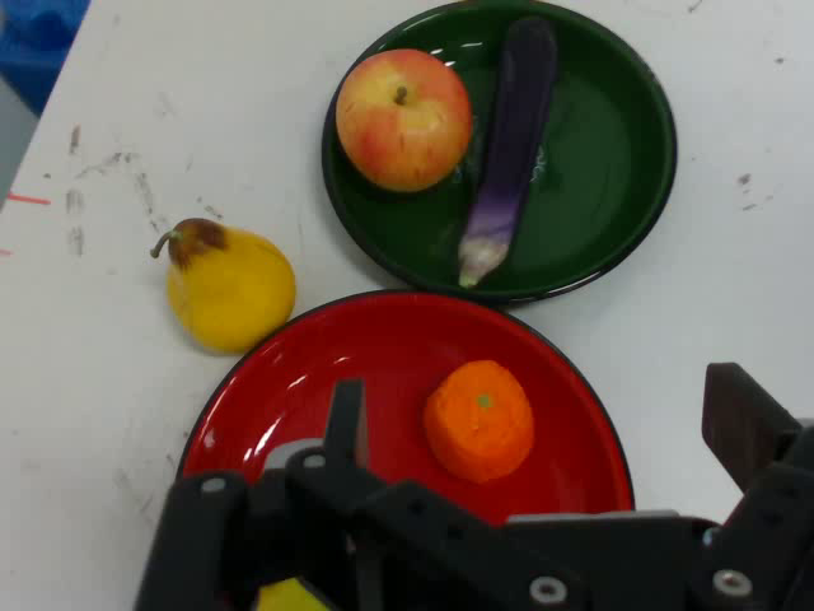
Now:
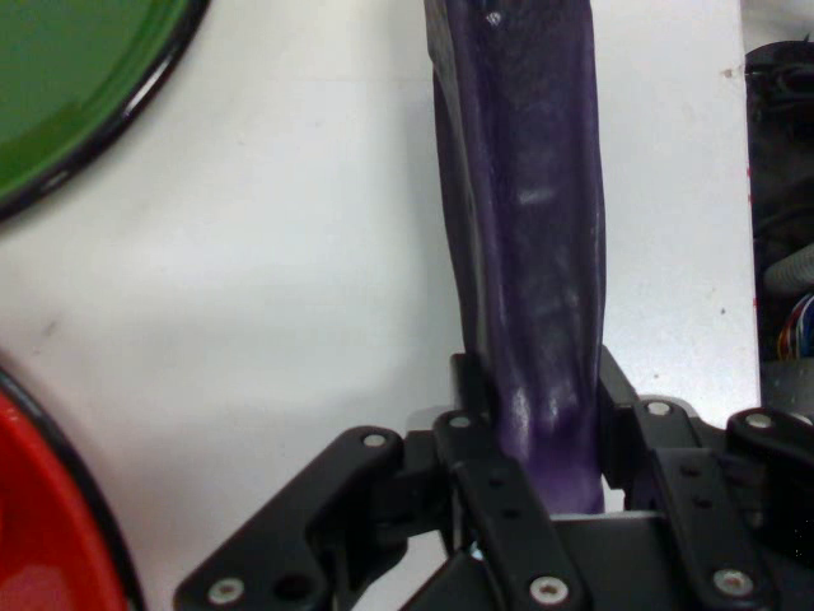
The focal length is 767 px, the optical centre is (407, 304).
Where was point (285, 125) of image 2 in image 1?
[678, 288]
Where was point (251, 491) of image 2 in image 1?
[650, 468]
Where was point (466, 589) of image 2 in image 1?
on the gripper
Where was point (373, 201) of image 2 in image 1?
[723, 332]
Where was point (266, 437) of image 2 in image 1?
[660, 442]
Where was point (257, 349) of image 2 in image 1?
[657, 396]
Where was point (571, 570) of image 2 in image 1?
on the gripper
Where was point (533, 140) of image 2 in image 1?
out of view
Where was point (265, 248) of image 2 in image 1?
[664, 347]
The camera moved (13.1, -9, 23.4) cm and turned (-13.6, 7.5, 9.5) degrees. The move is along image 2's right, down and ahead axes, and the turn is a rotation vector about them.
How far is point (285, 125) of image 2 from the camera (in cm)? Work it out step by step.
In image 1: (678, 288)
Lens distortion: small
Corrected for the turn = (678, 288) rotated by (13.6, -7.5, -9.5) degrees = (556, 69)
Parallax in x = 556 − 285 = 271 px
Pixels from centre = 556 − 407 = 149 px
Depth = (focal length × move right − pixels from centre × move ahead) ÷ parallax = (767 × 13.1 − 149 × 23.4) ÷ 271 = (10047.7 − 3486.6) ÷ 271 = 6561.1 ÷ 271 = 24.2 cm
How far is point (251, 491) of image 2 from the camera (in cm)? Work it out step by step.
In image 1: (650, 468)
Lens distortion: small
Corrected for the turn = (650, 468) rotated by (13.6, -7.5, -9.5) degrees = (548, 250)
Parallax in x = 548 − 251 = 297 px
Pixels from centre = 548 − 407 = 141 px
Depth = (focal length × move right − pixels from centre × move ahead) ÷ parallax = (767 × 13.1 − 141 × 23.4) ÷ 297 = (10047.7 − 3299.4) ÷ 297 = 6748.3 ÷ 297 = 22.7 cm
